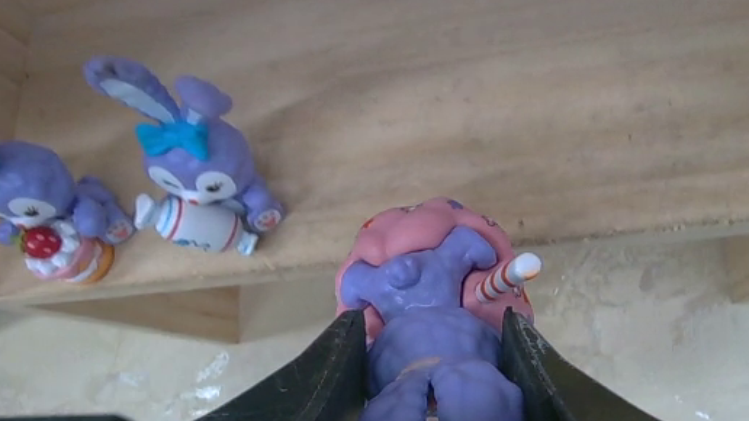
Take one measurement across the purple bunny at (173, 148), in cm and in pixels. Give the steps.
Physical size: about 3.1 cm
Endpoints: (145, 167), (221, 118)
Size in pixels = sqrt((221 - 145)^2 + (167 - 118)^2) = 90 px
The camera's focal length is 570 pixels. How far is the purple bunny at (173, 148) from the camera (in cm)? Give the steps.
Distance from the camera = focal length * physical size / size in pixels = 570 * 3.1 / 90 = 19.6 cm
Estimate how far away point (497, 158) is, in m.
0.224
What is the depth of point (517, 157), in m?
0.223
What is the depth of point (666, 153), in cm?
21.2
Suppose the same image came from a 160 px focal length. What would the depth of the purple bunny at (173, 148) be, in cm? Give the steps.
Distance from the camera = focal length * physical size / size in pixels = 160 * 3.1 / 90 = 5.5 cm
